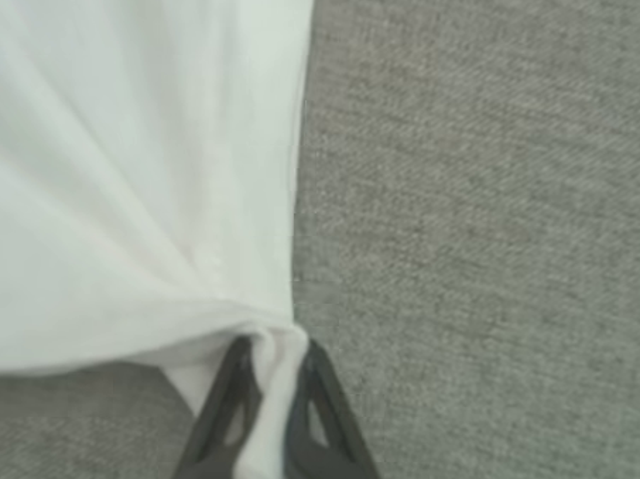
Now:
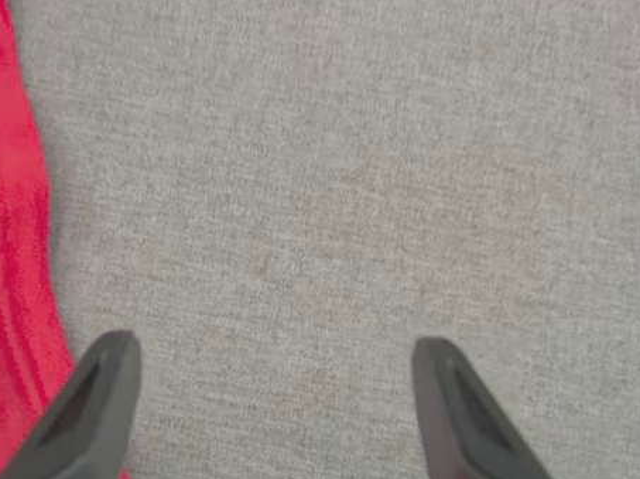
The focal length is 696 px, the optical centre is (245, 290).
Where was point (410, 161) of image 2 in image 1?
out of view
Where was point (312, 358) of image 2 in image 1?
out of view
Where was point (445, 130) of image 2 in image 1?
out of view
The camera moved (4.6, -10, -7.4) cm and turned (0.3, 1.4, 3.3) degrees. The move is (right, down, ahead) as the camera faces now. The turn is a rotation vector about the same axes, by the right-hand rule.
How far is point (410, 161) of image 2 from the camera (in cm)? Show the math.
Match in image 1: out of view, so can't triangulate
Depth ≈ 20.9 cm
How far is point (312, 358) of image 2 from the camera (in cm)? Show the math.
Match in image 1: out of view, so can't triangulate
Depth ≈ 19.7 cm
